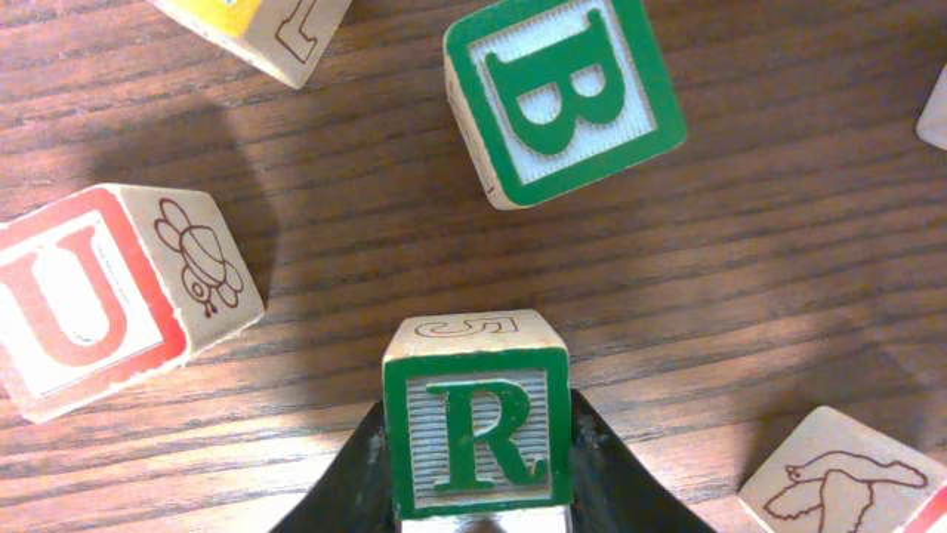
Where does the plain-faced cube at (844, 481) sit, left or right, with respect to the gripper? right
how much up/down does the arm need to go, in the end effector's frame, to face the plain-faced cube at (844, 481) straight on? 0.006m down
